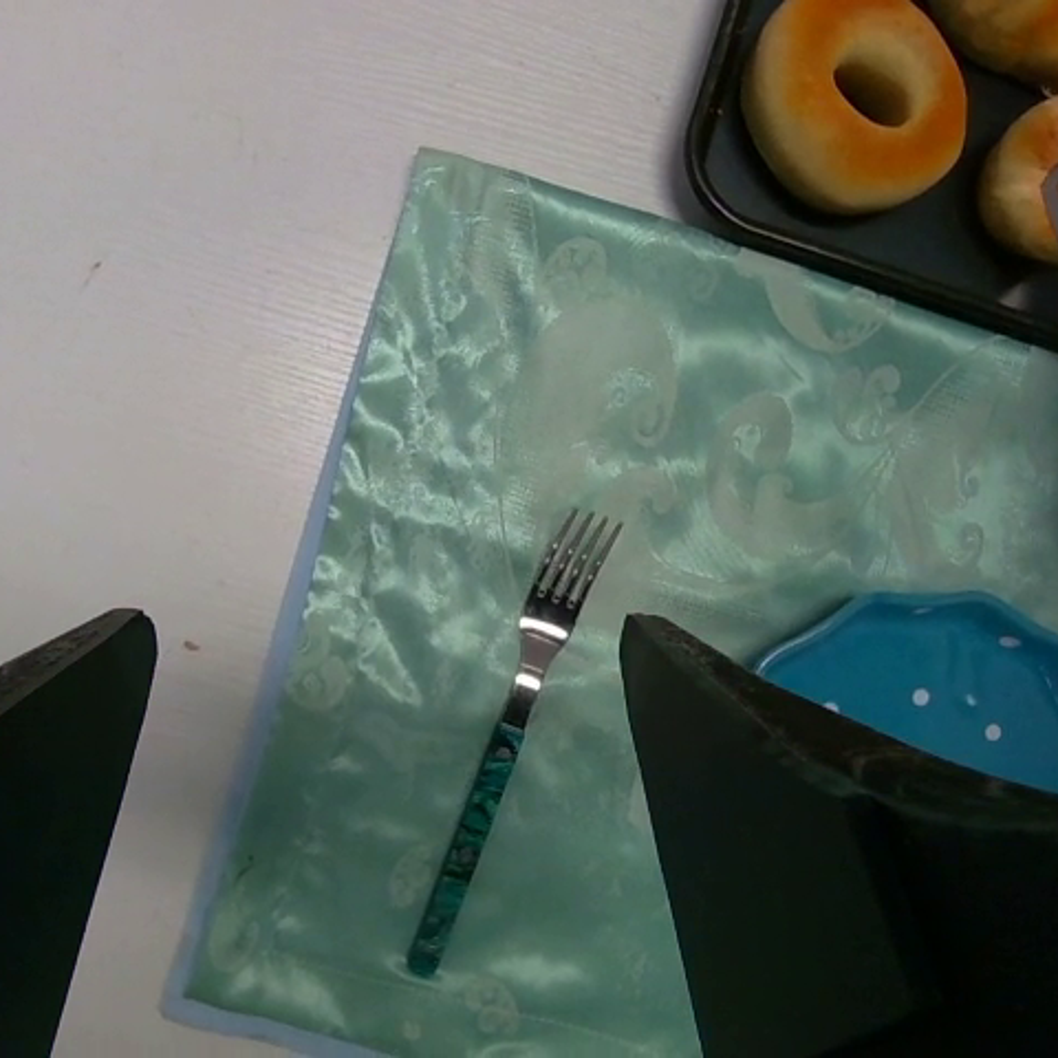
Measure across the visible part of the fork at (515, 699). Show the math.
Physical size ≈ 20.9 cm
Edges: (408, 959), (592, 515)
Size in the image = √((592 - 408)² + (959 - 515)²) = 481 px
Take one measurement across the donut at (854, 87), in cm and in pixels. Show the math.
Physical size ≈ 8.9 cm
Edges: (743, 106), (966, 106)
Size in the image = 966 - 743 = 223 px
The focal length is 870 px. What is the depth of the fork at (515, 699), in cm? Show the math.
Distance from the camera = focal length · physical size / size in the image = 870 · 20.9 / 481 = 37.8 cm
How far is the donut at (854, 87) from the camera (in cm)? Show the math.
Distance from the camera = focal length · physical size / size in the image = 870 · 8.9 / 223 = 34.7 cm
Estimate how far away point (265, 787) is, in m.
0.37
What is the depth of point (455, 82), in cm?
37.9
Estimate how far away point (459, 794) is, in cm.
37.5
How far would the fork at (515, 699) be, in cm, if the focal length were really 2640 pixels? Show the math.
Distance from the camera = focal length · physical size / size in the image = 2640 · 20.9 / 481 = 114.7 cm
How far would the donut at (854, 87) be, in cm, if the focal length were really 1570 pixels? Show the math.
Distance from the camera = focal length · physical size / size in the image = 1570 · 8.9 / 223 = 62.7 cm
